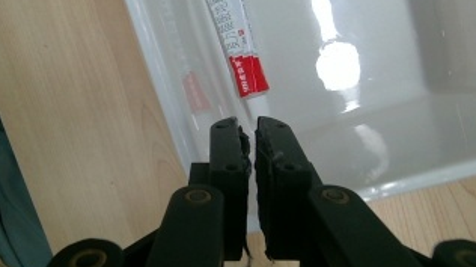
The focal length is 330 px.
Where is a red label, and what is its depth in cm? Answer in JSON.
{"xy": [250, 82], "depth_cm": 23.0}
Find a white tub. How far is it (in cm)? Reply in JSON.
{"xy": [413, 116], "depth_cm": 23.3}
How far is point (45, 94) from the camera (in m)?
0.267
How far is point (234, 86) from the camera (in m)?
0.240
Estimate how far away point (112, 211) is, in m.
0.277
